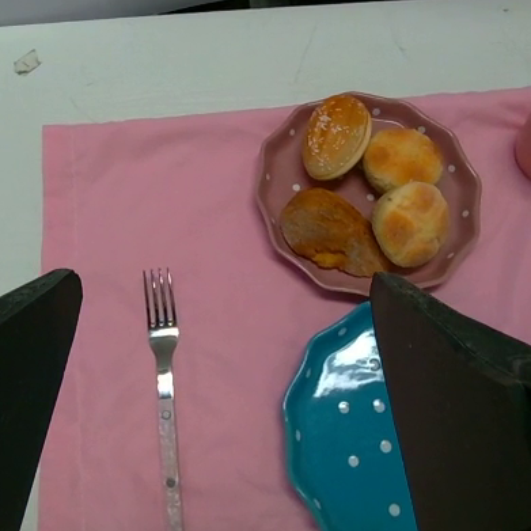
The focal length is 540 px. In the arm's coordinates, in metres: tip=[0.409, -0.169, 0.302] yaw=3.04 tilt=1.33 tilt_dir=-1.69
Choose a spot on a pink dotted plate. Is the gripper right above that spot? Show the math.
Pink dotted plate: pixel (284, 177)
Going straight down, the gripper lands at: (216, 405)
Error right in the picture: about 0.055 m
Error up in the picture: about 0.193 m
Picture right, in the arm's axes = (cos(yaw), sin(yaw)) = (cos(3.04), sin(3.04)) = (-0.995, 0.101)
Picture up, in the arm's axes = (-sin(yaw), cos(yaw)) = (-0.101, -0.995)
Move = error right * picture right + error up * picture up = 0.055 * (-0.995, 0.101) + 0.193 * (-0.101, -0.995) = (-0.074, -0.186) m
Goal = tip + move = (0.409, -0.169) + (-0.074, -0.186) = (0.335, -0.355) m
Distance to move = sqrt((-0.074)^2 + (-0.186)^2) = 0.200 m
Lined up (within 0.02 m)? 0.200 >= 0.02, so no
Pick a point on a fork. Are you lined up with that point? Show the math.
Fork: pixel (163, 333)
Going straight down, the gripper lands at: (216, 405)
Error right in the picture: about -0.044 m
Error up in the picture: about 0.054 m
Picture right, in the arm's axes = (cos(yaw), sin(yaw)) = (cos(3.04), sin(3.04)) = (-0.995, 0.101)
Picture up, in the arm's axes = (-sin(yaw), cos(yaw)) = (-0.101, -0.995)
Move = error right * picture right + error up * picture up = -0.044 * (-0.995, 0.101) + 0.054 * (-0.101, -0.995) = (0.038, -0.058) m
Goal = tip + move = (0.409, -0.169) + (0.038, -0.058) = (0.447, -0.227) m
Distance to move = sqrt(0.038^2 + (-0.058)^2) = 0.069 m
Lined up (within 0.02 m)? 0.069 >= 0.02, so no
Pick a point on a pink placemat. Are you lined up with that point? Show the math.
Pink placemat: pixel (141, 193)
Going straight down, the gripper lands at: (216, 405)
Error right in the picture: about -0.070 m
Error up in the picture: about 0.177 m
Picture right, in the arm's axes = (cos(yaw), sin(yaw)) = (cos(3.04), sin(3.04)) = (-0.995, 0.101)
Picture up, in the arm's axes = (-sin(yaw), cos(yaw)) = (-0.101, -0.995)
Move = error right * picture right + error up * picture up = -0.070 * (-0.995, 0.101) + 0.177 * (-0.101, -0.995) = (0.052, -0.183) m
Goal = tip + move = (0.409, -0.169) + (0.052, -0.183) = (0.461, -0.352) m
Distance to move = sqrt(0.052^2 + (-0.183)^2) = 0.190 m
Lined up (within 0.02 m)? 0.190 >= 0.02, so no
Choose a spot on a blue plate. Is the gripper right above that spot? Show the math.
Blue plate: pixel (348, 474)
Going straight down, the gripper lands at: (216, 405)
Error right in the picture: about 0.095 m
Error up in the picture: about -0.048 m
Picture right, in the arm's axes = (cos(yaw), sin(yaw)) = (cos(3.04), sin(3.04)) = (-0.995, 0.101)
Picture up, in the arm's axes = (-sin(yaw), cos(yaw)) = (-0.101, -0.995)
Move = error right * picture right + error up * picture up = 0.095 * (-0.995, 0.101) + (-0.048) * (-0.101, -0.995) = (-0.090, 0.057) m
Goal = tip + move = (0.409, -0.169) + (-0.090, 0.057) = (0.319, -0.112) m
Distance to move = sqrt((-0.090)^2 + 0.057^2) = 0.107 m
Lined up (within 0.02 m)? 0.107 >= 0.02, so no
